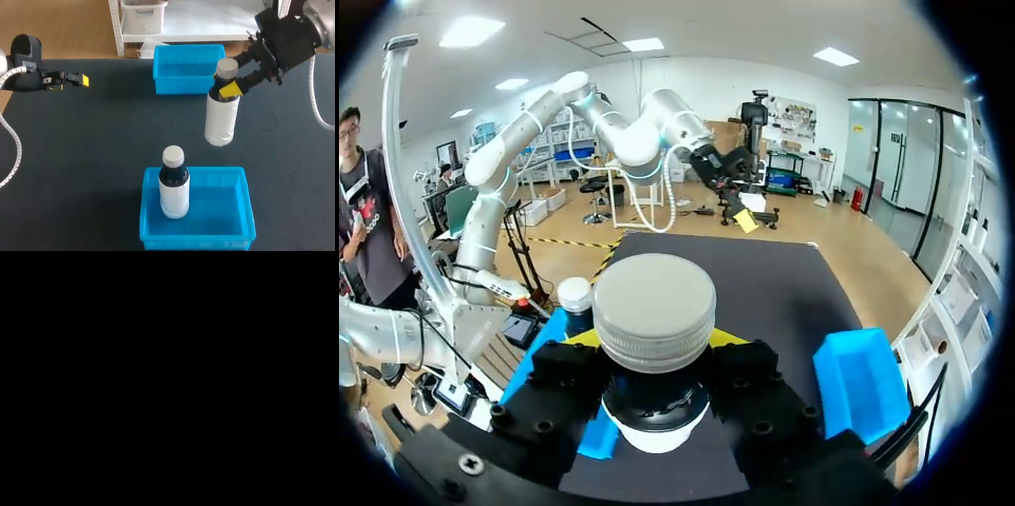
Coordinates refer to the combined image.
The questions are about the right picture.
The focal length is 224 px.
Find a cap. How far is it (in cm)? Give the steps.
Position in the image: (654, 310)
Edge pixels: (592, 313), (714, 313)
Apparent size = 714 - 592 = 122 px
Physical size ≈ 4.0 cm
Depth = focal length × physical size / apparent size = 224 × 4.0 / 122 = 7.3 cm
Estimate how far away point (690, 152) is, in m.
0.41
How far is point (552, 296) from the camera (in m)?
1.50
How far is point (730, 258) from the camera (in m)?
0.62
